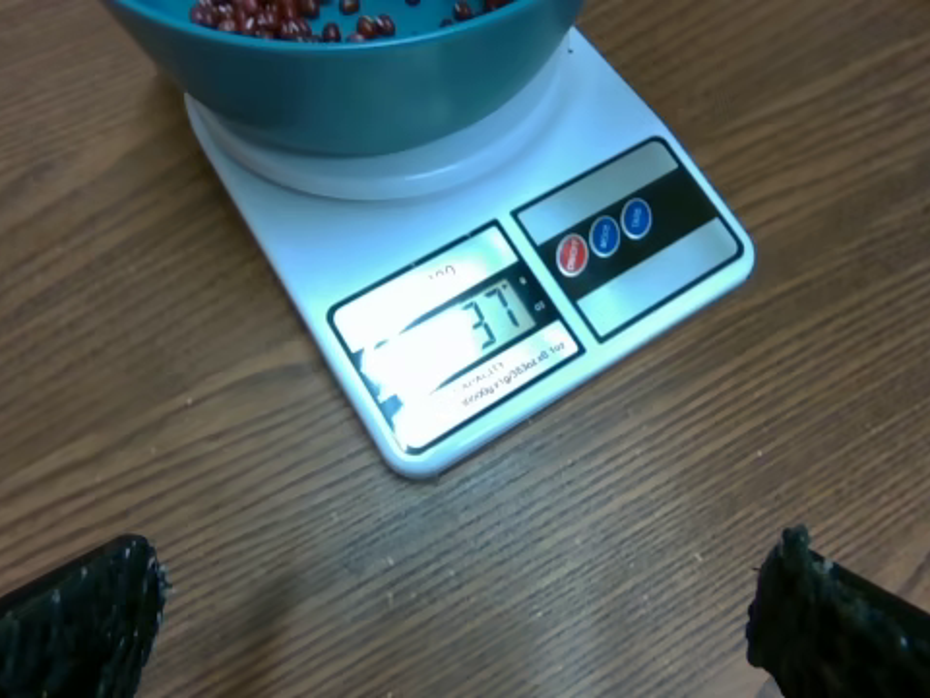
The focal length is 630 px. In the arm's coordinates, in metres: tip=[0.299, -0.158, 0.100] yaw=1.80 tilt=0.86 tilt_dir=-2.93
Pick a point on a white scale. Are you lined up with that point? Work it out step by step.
White scale: pixel (491, 254)
Where the gripper would land if it went straight down: (454, 597)
Error right in the image ≈ 0.010 m
Error up in the image ≈ 0.108 m
Image right, in the arm's axes = (cos(yaw), sin(yaw)) = (cos(1.80), sin(1.80)) = (-0.227, 0.974)
Image up, in the arm's axes = (-sin(yaw), cos(yaw)) = (-0.974, -0.227)
Move = error right * image right + error up * image up = 0.010 * (-0.227, 0.974) + 0.108 * (-0.974, -0.227) = (-0.107, -0.015) m
New position = tip + move = (0.299, -0.158) + (-0.107, -0.015) = (0.192, -0.173) m
Length of the move = sqrt((-0.107)^2 + (-0.015)^2) = 0.108 m
Lined up (within 0.02 m)? 0.108 >= 0.02, so no
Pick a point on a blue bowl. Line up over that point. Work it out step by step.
Blue bowl: pixel (371, 97)
Where the gripper would land if it went straight down: (454, 597)
Error right in the image ≈ -0.024 m
Error up in the image ≈ 0.116 m
Image right, in the arm's axes = (cos(yaw), sin(yaw)) = (cos(1.80), sin(1.80)) = (-0.227, 0.974)
Image up, in the arm's axes = (-sin(yaw), cos(yaw)) = (-0.974, -0.227)
Move = error right * image right + error up * image up = -0.024 * (-0.227, 0.974) + 0.116 * (-0.974, -0.227) = (-0.108, -0.050) m
New position = tip + move = (0.299, -0.158) + (-0.108, -0.050) = (0.191, -0.208) m
Length of the move = sqrt((-0.108)^2 + (-0.050)^2) = 0.119 m
Lined up before moving (within 0.02 m)? 0.119 >= 0.02, so no
